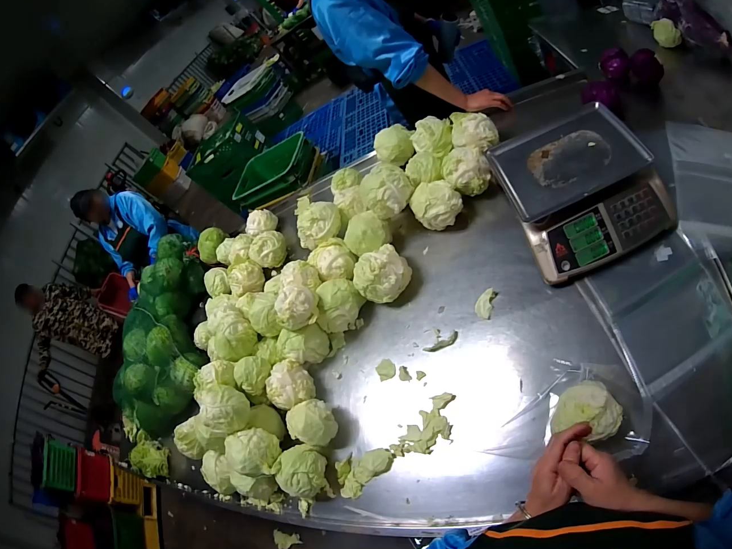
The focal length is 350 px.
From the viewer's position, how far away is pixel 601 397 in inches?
16.80

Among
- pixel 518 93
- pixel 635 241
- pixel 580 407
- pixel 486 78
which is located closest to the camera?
pixel 580 407

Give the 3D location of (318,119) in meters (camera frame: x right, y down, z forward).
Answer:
(-0.556, -1.806, 3.776)

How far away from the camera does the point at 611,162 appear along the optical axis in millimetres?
567

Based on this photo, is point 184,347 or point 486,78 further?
point 486,78

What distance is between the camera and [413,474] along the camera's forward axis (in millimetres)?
639

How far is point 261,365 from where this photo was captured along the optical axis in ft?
2.81

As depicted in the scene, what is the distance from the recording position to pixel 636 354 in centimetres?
49.8

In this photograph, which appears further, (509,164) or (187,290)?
(187,290)

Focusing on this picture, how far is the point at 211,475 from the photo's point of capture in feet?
2.60

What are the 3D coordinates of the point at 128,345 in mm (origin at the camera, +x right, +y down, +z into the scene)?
(-976, 295, 1171)

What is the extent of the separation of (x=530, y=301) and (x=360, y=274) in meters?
0.39

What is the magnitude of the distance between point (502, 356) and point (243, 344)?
0.65 metres

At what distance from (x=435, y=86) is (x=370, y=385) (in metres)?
0.88

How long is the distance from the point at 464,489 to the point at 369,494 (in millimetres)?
218

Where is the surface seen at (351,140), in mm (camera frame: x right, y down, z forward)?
(-128, -1176, 2923)

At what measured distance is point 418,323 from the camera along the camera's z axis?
0.82m

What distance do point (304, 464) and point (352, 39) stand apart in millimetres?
1127

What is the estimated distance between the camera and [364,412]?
78.0cm

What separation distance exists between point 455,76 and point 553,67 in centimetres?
142.8

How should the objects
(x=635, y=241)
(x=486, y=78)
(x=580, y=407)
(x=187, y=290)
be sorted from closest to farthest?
1. (x=580, y=407)
2. (x=635, y=241)
3. (x=187, y=290)
4. (x=486, y=78)

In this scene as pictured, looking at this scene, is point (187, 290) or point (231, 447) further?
point (187, 290)

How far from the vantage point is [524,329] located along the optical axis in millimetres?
660
